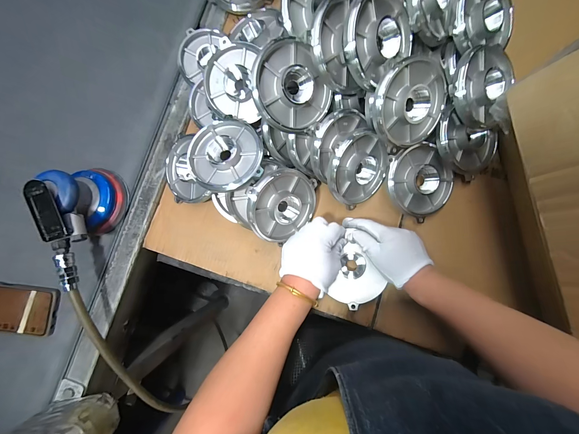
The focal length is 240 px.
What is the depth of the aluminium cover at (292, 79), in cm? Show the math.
Edge pixels: (292, 37), (292, 132)
Actual size ≈ 12.3 cm
Size in the image = 132 - 37 = 95 px
Distance = focal length · actual size / size in the image = 240 · 12.3 / 95 = 31.1 cm
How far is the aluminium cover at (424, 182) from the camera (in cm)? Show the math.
Edge pixels: (399, 151), (441, 208)
Actual size ≈ 10.9 cm
Size in the image = √((441 - 399)² + (208 - 151)²) = 71 px
Distance = focal length · actual size / size in the image = 240 · 10.9 / 71 = 36.8 cm
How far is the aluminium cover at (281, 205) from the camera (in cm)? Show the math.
Edge pixels: (281, 168), (281, 243)
Actual size ≈ 11.3 cm
Size in the image = 243 - 168 = 75 px
Distance = focal length · actual size / size in the image = 240 · 11.3 / 75 = 36.2 cm
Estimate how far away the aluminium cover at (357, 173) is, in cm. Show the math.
Edge pixels: (382, 141), (333, 196)
Actual size ≈ 11.0 cm
Size in the image = √((382 - 333)² + (196 - 141)²) = 74 px
Distance = focal length · actual size / size in the image = 240 · 11.0 / 74 = 35.7 cm
